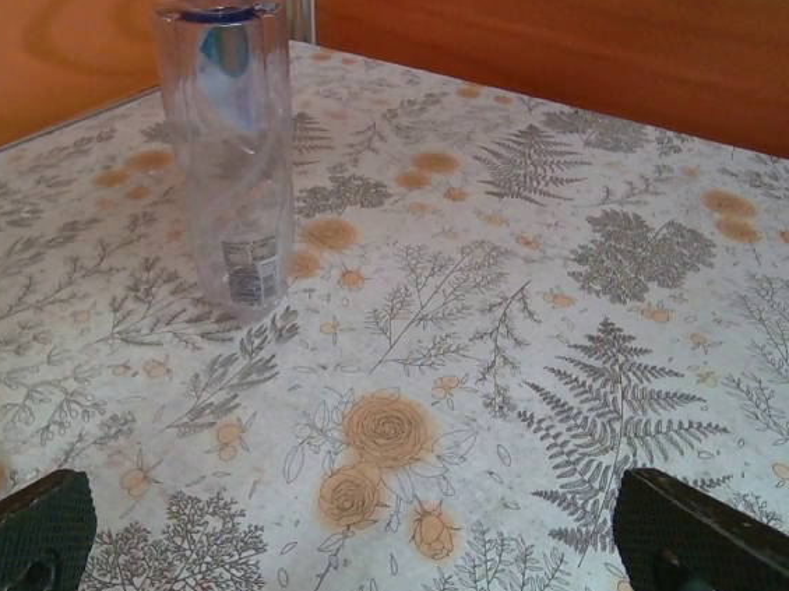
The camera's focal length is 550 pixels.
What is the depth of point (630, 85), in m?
0.58
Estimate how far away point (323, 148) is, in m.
0.50
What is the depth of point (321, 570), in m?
0.22
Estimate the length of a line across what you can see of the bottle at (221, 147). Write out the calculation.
Actual size ≈ 5.6 cm
Edge pixels: (174, 150), (291, 143)
Apparent size = sqrt((291 - 174)^2 + (150 - 143)^2) = 117 px
